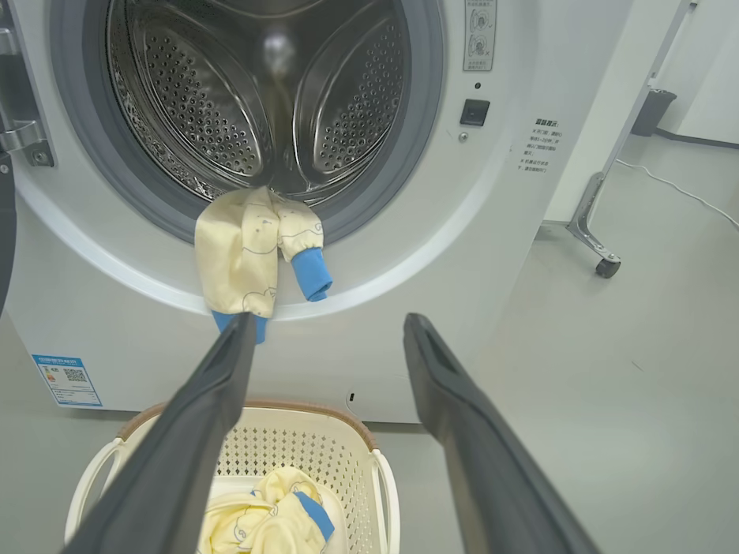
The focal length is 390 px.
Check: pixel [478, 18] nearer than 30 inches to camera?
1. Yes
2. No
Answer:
1.
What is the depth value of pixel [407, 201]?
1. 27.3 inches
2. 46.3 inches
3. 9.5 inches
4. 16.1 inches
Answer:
4.
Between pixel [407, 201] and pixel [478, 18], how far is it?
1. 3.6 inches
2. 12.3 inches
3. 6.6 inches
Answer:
3.
